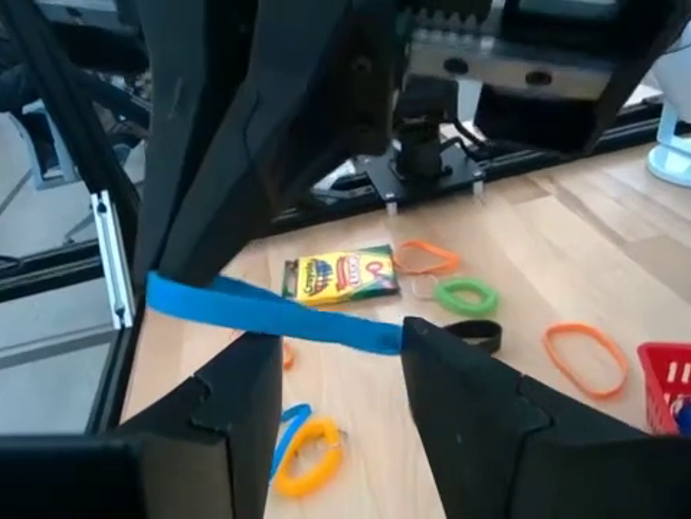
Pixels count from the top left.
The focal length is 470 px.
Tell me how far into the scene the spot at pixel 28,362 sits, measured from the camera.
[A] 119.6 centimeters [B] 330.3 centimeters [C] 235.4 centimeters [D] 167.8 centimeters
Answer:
[D]
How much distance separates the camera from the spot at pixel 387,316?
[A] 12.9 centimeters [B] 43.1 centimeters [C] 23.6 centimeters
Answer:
[B]
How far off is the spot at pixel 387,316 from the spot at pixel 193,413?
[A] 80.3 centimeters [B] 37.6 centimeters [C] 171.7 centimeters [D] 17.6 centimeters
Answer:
[B]
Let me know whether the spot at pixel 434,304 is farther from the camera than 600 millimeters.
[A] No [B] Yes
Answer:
[A]
